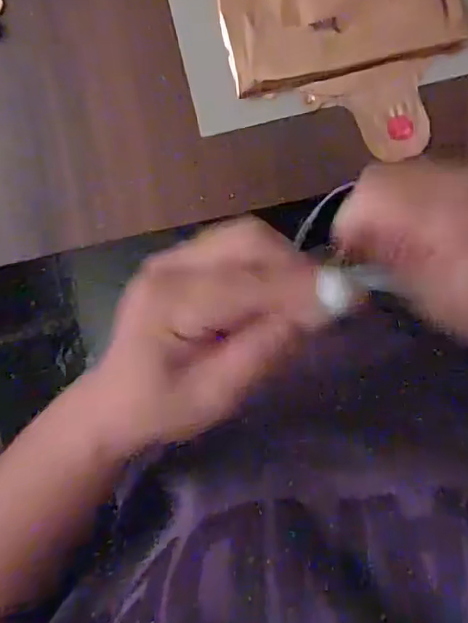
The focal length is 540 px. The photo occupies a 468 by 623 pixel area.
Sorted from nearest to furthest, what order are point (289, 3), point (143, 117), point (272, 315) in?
1. point (272, 315)
2. point (289, 3)
3. point (143, 117)

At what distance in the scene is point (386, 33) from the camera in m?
0.285

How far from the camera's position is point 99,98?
1.015ft

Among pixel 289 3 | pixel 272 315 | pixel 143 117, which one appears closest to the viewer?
pixel 272 315

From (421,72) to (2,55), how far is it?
24.5 cm

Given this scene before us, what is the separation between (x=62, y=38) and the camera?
305 millimetres

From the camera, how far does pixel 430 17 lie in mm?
280

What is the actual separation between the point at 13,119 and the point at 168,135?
0.301ft

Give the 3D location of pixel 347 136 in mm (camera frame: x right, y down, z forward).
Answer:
(68, -103, 302)

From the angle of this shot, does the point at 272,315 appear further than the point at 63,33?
No

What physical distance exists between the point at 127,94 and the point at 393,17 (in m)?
0.161

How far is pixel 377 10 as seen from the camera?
0.282 m

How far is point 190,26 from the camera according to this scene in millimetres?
294

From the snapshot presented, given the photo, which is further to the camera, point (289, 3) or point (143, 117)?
point (143, 117)

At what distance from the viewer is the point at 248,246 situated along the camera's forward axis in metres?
0.212

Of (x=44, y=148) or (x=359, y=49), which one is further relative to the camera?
(x=44, y=148)

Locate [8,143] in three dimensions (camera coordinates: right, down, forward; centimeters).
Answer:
(-13.2, -10.1, 32.0)

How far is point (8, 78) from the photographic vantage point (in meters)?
0.311

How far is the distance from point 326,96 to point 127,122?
0.388ft

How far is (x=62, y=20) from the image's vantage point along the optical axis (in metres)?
0.303

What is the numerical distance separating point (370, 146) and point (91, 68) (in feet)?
0.558

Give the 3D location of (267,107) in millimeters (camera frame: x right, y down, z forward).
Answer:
(20, -121, 304)

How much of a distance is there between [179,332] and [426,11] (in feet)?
0.762
